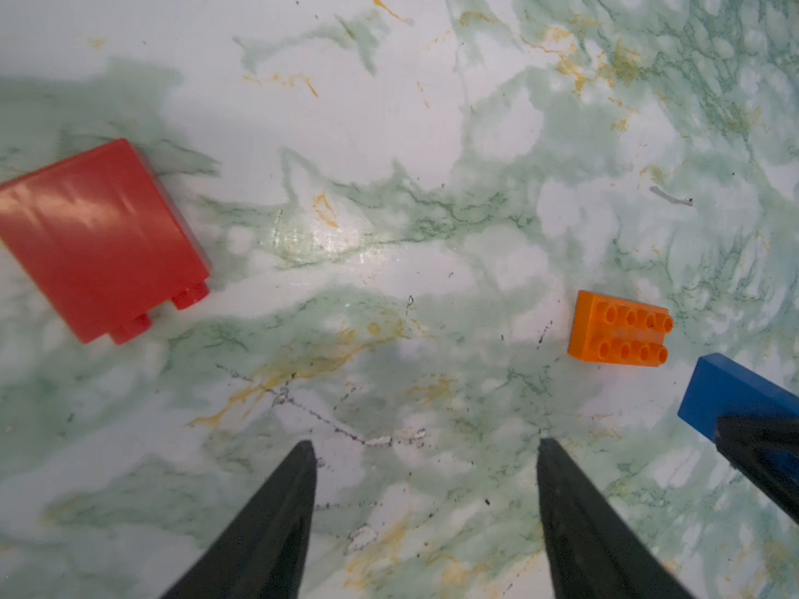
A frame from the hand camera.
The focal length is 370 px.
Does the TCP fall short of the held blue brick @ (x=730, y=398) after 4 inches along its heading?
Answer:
No.
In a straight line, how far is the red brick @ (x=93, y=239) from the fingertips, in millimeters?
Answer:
98 millimeters.
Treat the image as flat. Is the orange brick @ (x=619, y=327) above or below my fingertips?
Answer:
Above.
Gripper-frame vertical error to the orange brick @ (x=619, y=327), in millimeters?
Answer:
Down 30 millimeters.
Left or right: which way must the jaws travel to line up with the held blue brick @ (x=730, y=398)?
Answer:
Right.
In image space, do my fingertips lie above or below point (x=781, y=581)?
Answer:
Above.
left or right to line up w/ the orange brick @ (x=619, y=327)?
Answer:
Right.
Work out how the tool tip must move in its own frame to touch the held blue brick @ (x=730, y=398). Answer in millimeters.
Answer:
Right 134 millimeters / down 37 millimeters / forward 52 millimeters.
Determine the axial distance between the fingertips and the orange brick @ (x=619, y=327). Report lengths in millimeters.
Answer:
90 millimeters.
